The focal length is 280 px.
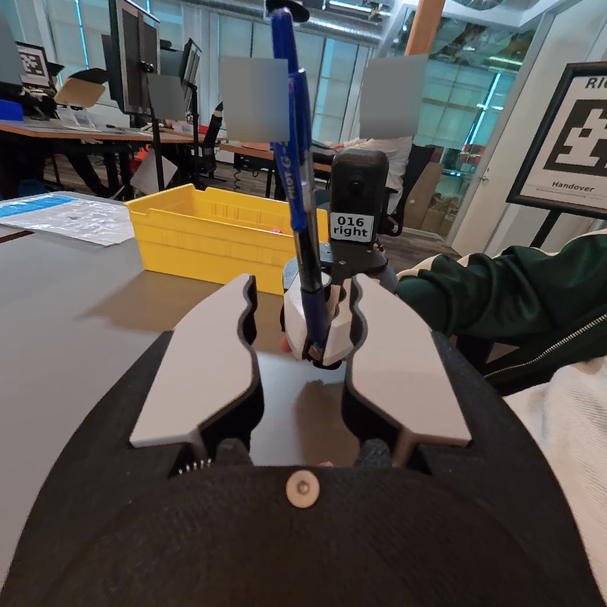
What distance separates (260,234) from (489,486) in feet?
1.202

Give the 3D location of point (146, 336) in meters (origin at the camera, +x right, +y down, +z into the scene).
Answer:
(-0.175, 0.037, 0.317)

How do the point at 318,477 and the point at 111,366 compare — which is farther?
the point at 111,366

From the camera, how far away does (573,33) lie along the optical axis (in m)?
2.366

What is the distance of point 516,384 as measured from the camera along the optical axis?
34.9cm

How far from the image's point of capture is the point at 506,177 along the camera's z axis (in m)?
2.944

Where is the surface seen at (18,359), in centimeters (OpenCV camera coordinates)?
(-26.1, 5.1, 26.2)

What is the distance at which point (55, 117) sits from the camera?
2.219 meters

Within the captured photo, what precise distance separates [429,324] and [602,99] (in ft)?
2.471

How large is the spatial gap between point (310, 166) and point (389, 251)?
325.2 centimetres

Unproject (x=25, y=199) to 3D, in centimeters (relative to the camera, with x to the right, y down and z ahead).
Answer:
(-59.6, -22.3, 60.8)

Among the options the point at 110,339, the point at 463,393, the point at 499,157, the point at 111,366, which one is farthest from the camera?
the point at 499,157

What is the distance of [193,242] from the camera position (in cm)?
40.1

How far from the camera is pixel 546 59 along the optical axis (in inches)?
104.11

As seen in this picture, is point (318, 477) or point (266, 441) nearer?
point (318, 477)

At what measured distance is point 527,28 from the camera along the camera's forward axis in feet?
9.778

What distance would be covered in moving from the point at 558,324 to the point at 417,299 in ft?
0.577

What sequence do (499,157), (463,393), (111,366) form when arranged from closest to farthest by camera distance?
(463,393) < (111,366) < (499,157)

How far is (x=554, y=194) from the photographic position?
70.2 centimetres

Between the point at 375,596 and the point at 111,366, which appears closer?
the point at 375,596

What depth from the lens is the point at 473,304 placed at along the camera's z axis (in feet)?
1.159

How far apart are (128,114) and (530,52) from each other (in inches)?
155.48

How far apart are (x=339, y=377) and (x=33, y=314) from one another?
0.347 metres
